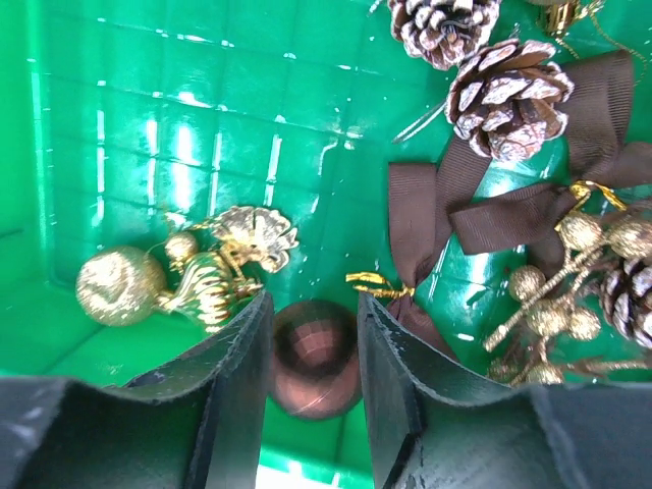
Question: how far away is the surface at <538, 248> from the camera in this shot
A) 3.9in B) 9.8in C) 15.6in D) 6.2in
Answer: D)

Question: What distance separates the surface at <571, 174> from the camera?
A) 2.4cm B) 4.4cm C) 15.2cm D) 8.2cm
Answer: C)

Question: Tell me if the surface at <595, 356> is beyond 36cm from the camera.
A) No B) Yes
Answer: A)

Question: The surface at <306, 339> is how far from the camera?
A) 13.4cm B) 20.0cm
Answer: A)

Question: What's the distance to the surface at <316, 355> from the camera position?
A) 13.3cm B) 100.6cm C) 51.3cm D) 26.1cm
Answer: A)

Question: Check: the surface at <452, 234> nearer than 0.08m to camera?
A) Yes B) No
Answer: B)

